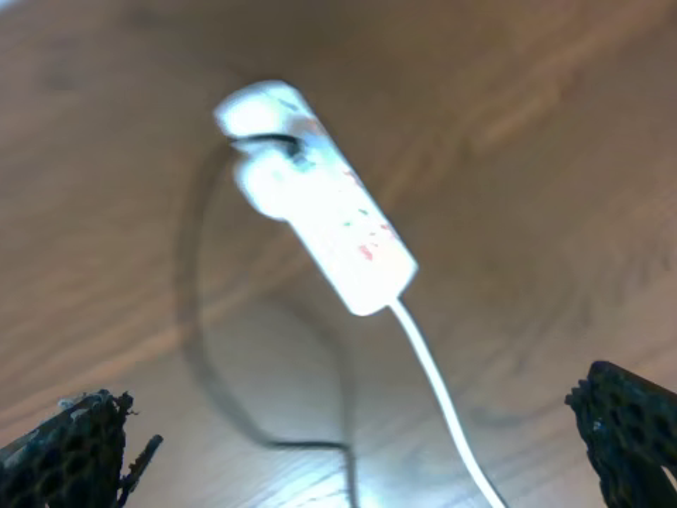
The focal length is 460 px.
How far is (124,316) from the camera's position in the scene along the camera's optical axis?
388 mm

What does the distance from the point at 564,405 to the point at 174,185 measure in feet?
1.274

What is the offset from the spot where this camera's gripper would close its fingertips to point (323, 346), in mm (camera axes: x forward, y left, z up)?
(296, 12, -44)

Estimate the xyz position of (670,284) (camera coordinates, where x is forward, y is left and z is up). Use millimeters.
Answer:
(405, -295, -27)

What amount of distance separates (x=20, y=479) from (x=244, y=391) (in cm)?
33.2

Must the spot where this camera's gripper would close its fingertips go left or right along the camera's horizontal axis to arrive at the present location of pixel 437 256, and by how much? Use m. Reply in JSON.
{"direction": "right", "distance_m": 0.088}

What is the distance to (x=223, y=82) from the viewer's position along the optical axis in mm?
408

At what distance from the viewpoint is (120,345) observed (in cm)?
38.6

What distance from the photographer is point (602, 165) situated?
1.356 ft

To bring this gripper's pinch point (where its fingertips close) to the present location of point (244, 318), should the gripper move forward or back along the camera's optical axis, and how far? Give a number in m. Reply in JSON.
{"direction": "forward", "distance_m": 0.296}

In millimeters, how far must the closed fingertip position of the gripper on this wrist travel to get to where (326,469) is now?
322

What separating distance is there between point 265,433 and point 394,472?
0.112m

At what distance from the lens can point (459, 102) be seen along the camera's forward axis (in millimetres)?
415

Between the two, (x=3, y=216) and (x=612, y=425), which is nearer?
(x=612, y=425)

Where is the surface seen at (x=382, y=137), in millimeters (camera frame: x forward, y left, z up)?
(409, -39, 104)

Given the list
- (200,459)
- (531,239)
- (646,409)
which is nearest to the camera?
(646,409)

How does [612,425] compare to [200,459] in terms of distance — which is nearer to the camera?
[612,425]

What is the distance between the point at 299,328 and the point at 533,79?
1.016 ft

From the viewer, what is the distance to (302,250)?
1.305 feet

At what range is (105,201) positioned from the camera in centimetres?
39.6

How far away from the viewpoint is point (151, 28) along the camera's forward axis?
0.409 m

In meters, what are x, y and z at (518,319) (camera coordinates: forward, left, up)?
(0.399, -0.156, -0.057)

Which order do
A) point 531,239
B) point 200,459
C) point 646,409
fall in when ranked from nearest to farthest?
1. point 646,409
2. point 200,459
3. point 531,239

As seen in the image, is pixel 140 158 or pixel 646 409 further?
pixel 140 158

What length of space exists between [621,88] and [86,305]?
51.6cm

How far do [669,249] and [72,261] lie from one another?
52.5cm

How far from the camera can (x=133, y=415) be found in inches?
15.01
